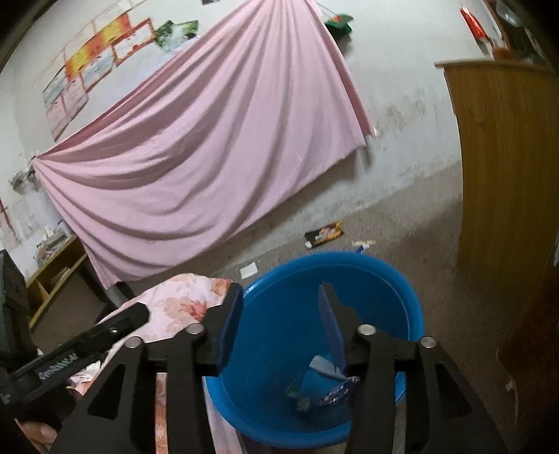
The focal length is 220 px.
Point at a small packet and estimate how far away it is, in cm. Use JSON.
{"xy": [332, 231], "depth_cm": 116.8}
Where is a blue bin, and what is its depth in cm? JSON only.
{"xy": [280, 335], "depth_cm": 34.5}
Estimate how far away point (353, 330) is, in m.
0.079
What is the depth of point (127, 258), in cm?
99.6
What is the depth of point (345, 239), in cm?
107.0
